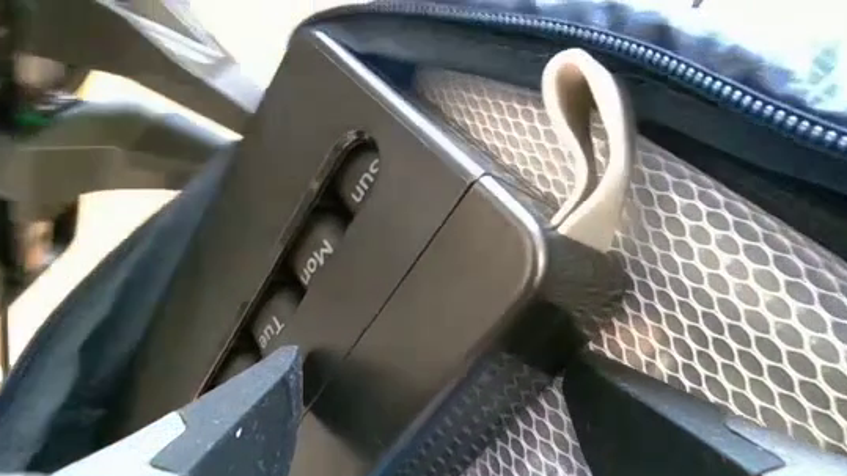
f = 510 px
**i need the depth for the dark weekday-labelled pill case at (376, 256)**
0.106 m

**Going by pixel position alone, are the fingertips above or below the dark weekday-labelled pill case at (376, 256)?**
below

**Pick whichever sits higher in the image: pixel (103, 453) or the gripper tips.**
the gripper tips

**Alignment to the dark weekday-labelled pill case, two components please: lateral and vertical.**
0.013 m left, 0.024 m up

